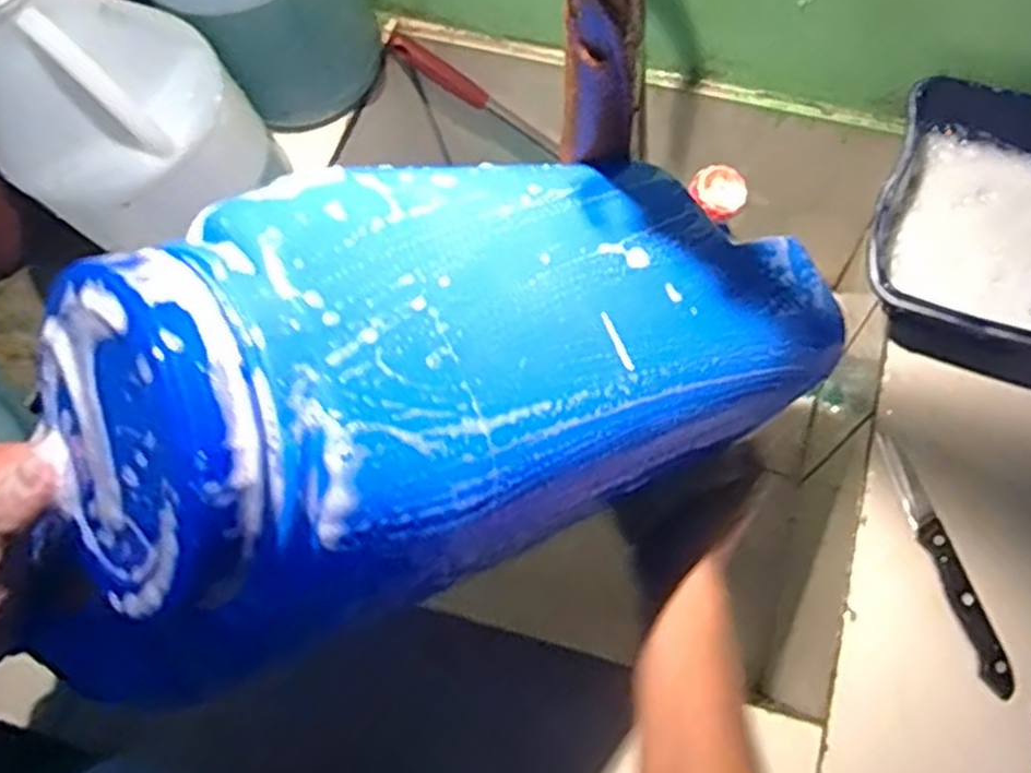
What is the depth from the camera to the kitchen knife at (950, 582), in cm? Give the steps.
Opposite edges: (887, 436), (1008, 700)
Physical size across the line of sight ~ 20.1 cm
Apparent size = sqrt((1008 - 887)**2 + (700 - 436)**2) = 290 px
Focal length ~ 840 px
Depth = focal length * physical size / apparent size = 840 * 20.1 / 290 = 58.2 cm
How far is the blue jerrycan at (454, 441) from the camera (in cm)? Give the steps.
Opposite edges: (22, 631), (820, 271)
Physical size across the line of sight ~ 42.5 cm
Apparent size = sqrt((820 - 22)**2 + (631 - 271)**2) = 875 px
Depth = focal length * physical size / apparent size = 840 * 42.5 / 875 = 40.8 cm
